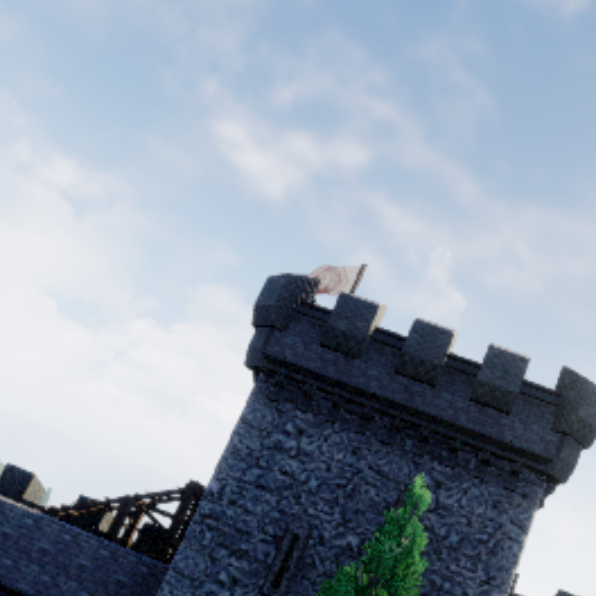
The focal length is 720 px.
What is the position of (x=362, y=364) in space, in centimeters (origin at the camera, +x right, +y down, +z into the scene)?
(216, 228, 2296)

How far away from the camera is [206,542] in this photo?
22.0m

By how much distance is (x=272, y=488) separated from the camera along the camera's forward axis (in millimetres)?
22302

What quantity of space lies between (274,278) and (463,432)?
809 cm

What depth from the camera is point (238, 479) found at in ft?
74.1

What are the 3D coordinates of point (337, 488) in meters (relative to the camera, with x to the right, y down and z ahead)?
(1.30, 6.07, 21.95)

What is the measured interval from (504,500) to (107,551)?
13.9 m

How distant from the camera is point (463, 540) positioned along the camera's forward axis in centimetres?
2064

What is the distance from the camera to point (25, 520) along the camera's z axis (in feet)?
86.6

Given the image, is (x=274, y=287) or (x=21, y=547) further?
(x=21, y=547)

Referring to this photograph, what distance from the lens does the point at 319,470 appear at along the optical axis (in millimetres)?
22273

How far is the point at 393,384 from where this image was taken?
22514 millimetres

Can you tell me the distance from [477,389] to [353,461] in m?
4.50

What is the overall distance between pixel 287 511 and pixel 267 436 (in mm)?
2478

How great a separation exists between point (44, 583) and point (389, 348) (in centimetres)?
1444

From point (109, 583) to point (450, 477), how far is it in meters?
12.4

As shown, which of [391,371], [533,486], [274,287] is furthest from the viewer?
[274,287]

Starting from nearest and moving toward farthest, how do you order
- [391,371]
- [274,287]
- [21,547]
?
1. [391,371]
2. [274,287]
3. [21,547]

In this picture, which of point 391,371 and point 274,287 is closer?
point 391,371

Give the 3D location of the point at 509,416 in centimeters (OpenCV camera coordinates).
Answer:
(662, 379, 2148)

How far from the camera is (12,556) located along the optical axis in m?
25.9

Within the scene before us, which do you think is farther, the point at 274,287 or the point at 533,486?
the point at 274,287

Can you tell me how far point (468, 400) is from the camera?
863 inches
